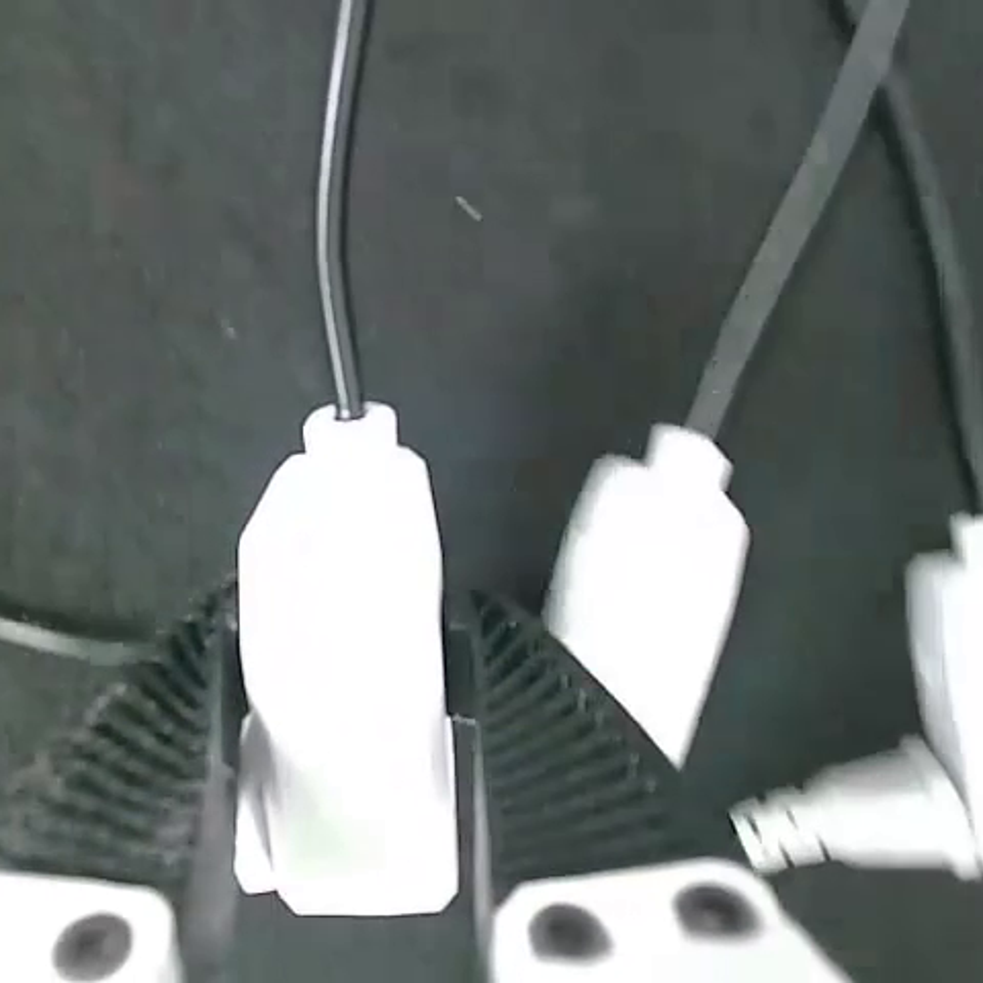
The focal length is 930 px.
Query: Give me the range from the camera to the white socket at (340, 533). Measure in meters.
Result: 0.12
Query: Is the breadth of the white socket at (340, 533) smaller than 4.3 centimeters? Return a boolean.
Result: True
